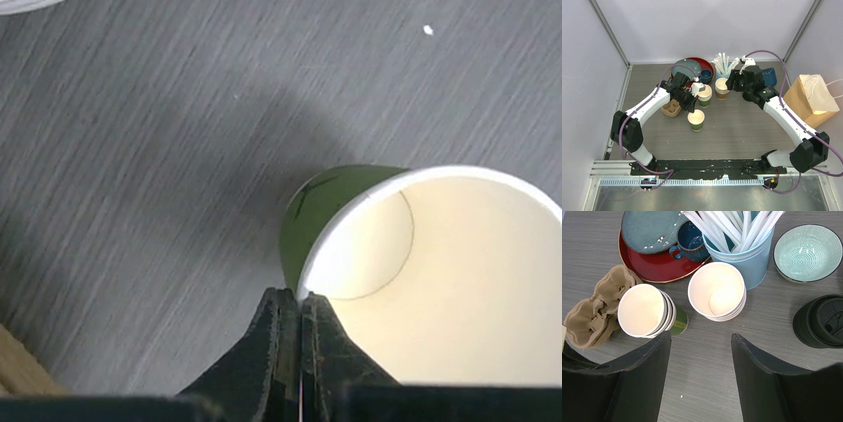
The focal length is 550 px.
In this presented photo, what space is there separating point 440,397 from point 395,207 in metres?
0.21

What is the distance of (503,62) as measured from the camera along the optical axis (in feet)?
0.90

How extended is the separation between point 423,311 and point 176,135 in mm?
130

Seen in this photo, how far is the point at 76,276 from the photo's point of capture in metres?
0.25

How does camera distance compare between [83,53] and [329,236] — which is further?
[83,53]

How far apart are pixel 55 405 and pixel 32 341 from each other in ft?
0.82

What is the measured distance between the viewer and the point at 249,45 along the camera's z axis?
0.24 metres

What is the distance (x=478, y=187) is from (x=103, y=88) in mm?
159

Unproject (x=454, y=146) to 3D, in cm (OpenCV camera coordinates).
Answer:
(8.9, -3.3, 27.9)

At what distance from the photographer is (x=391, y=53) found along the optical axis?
259mm

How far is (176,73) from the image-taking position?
241 millimetres

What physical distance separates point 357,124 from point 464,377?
0.13m

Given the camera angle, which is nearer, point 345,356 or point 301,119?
point 345,356

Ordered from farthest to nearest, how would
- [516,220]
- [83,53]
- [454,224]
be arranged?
1. [83,53]
2. [454,224]
3. [516,220]

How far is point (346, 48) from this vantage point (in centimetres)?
25.4

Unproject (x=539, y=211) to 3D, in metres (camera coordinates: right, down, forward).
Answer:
(0.069, 0.000, 0.145)

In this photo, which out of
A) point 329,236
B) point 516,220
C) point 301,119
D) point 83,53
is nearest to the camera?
point 329,236

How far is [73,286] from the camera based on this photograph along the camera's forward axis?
0.838ft

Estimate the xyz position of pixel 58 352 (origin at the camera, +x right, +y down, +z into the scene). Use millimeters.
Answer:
(-105, 67, 262)

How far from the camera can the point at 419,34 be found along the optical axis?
0.853 ft

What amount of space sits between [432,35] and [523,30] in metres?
0.05

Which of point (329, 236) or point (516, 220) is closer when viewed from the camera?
point (329, 236)

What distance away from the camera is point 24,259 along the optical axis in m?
0.25
